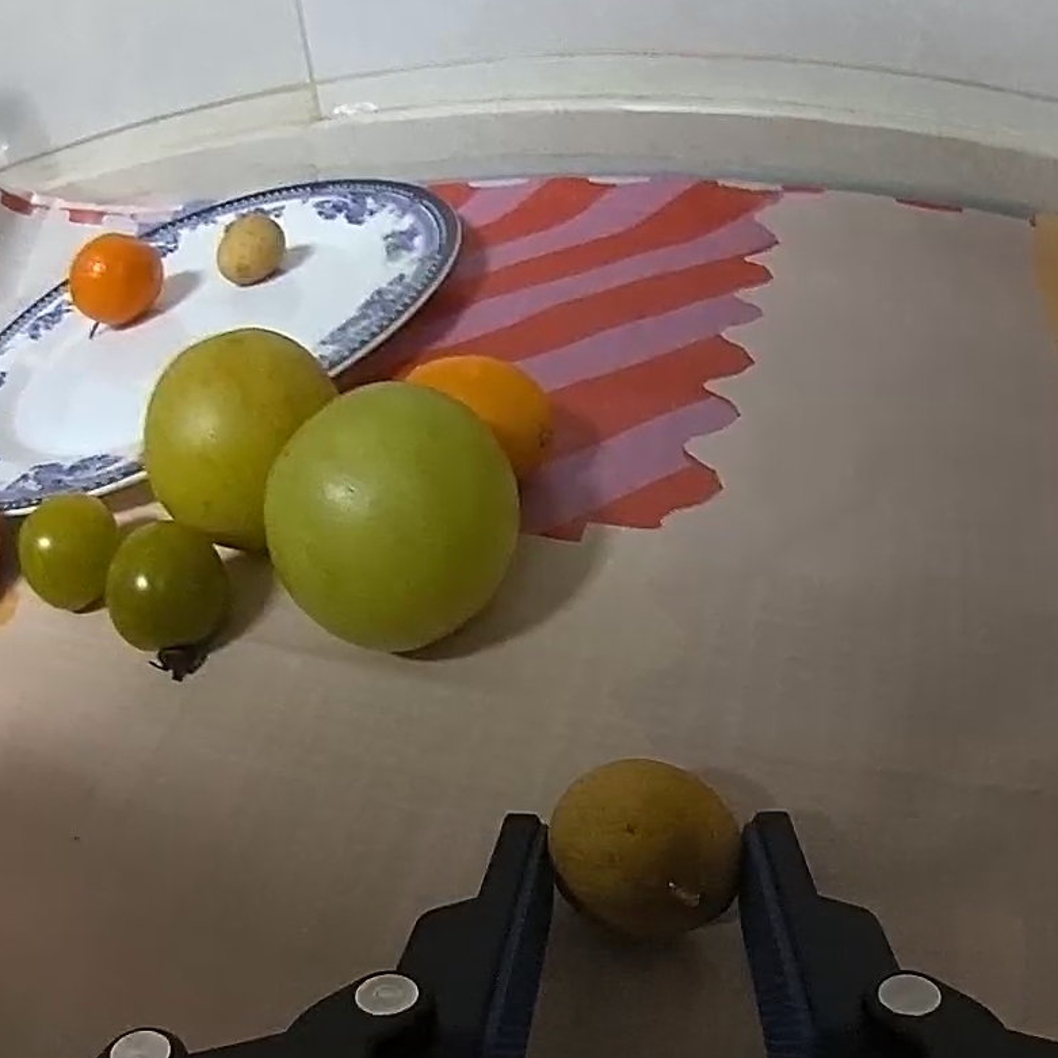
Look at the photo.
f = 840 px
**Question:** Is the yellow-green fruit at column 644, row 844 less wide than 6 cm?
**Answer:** Yep

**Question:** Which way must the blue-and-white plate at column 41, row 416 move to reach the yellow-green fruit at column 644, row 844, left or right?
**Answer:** right

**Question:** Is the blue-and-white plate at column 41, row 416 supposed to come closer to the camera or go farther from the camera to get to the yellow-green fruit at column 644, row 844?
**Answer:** closer

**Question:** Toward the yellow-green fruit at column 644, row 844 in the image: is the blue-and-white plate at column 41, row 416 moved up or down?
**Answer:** down

